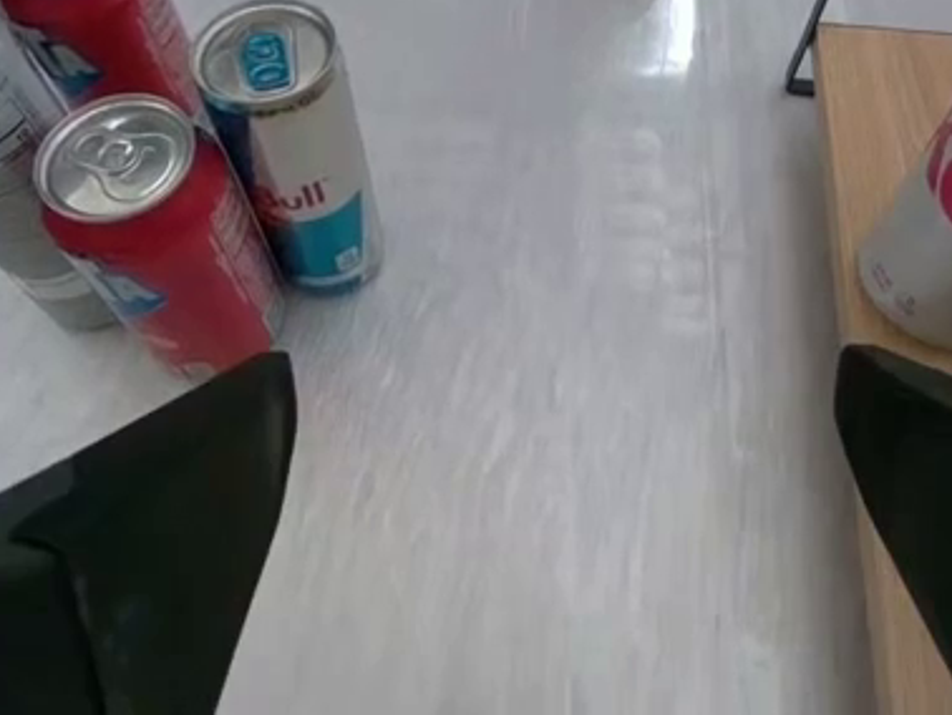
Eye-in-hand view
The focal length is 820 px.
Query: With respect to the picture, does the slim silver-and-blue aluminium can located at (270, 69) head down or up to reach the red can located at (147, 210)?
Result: Down.
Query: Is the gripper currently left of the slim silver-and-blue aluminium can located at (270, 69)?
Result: No.
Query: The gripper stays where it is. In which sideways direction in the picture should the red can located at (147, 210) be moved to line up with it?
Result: Right.
